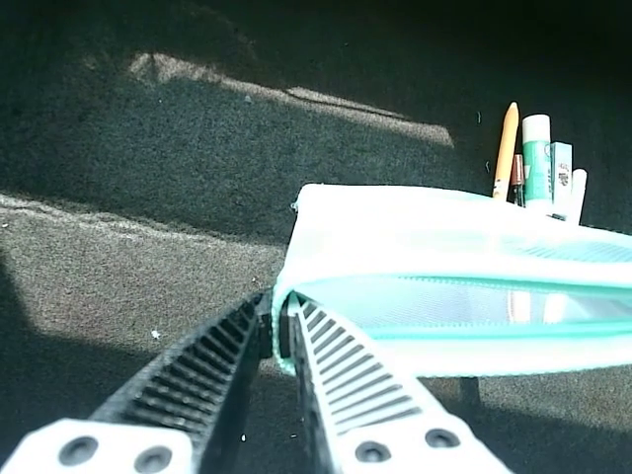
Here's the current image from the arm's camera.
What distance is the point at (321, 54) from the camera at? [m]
Estimated at 0.328 meters.

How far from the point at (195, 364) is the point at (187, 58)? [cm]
27.3 centimeters or so.

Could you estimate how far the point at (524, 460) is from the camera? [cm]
30.8 centimeters, roughly.

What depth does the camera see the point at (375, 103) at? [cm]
About 32.9 centimeters from the camera.

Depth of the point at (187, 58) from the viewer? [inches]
It's about 12.3 inches away.

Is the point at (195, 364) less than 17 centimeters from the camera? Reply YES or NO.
YES

